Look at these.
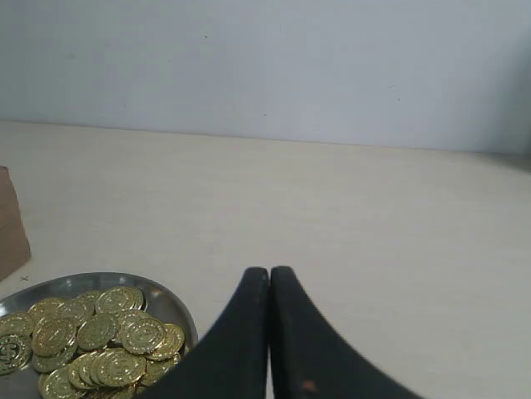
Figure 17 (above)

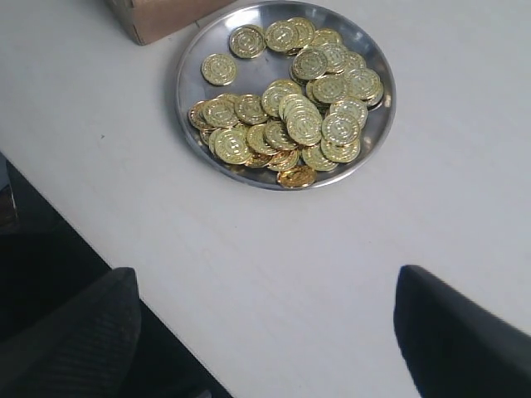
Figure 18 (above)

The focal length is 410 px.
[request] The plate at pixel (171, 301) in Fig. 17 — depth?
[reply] about 38.8 centimetres
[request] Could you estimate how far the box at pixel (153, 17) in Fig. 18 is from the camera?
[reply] about 39.2 centimetres
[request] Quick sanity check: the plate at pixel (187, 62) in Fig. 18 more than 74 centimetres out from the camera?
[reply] no
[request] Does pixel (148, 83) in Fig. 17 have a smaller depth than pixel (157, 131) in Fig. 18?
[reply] no
